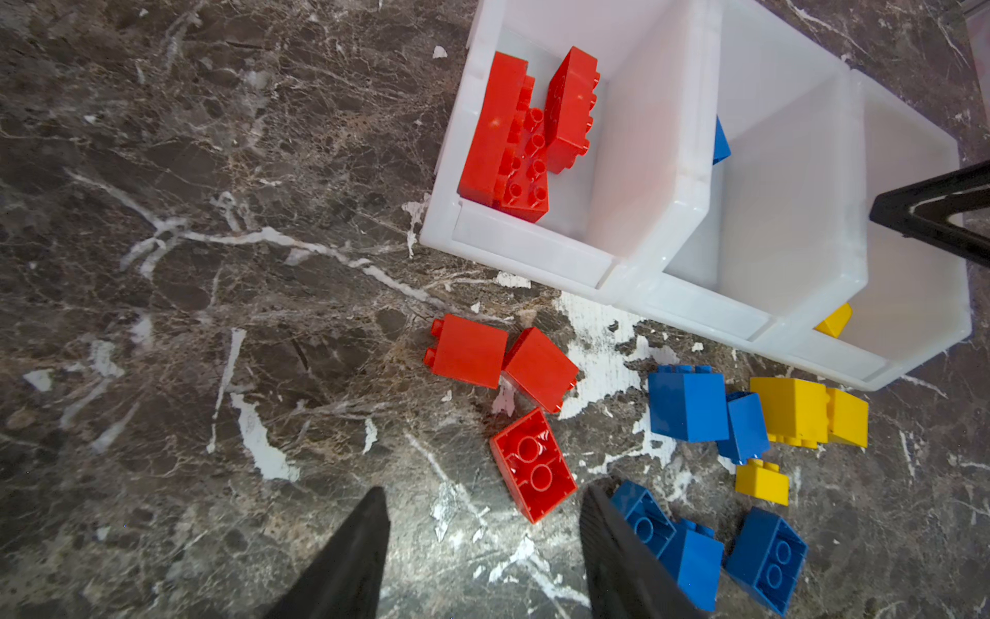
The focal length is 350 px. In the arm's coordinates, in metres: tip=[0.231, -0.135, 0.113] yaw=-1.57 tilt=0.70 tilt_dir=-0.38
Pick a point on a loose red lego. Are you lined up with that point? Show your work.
Loose red lego: pixel (533, 463)
Going straight down, the gripper lands at: (420, 441)
Error right in the picture ~ 0.060 m
Error up in the picture ~ -0.012 m
Picture right, in the arm's axes = (cos(yaw), sin(yaw)) = (cos(-1.57), sin(-1.57)) = (0.001, -1.000)
Picture up, in the arm's axes = (-sin(yaw), cos(yaw)) = (1.000, 0.001)
Move = error right * picture right + error up * picture up = 0.060 * (0.001, -1.000) + (-0.012) * (1.000, 0.001) = (-0.012, -0.060) m
Goal = tip + move = (0.231, -0.135) + (-0.012, -0.060) = (0.219, -0.195) m
Length of the move = sqrt((-0.012)**2 + (-0.060)**2) = 0.061 m
Lined up (within 0.02 m)? 0.061 >= 0.02, so no
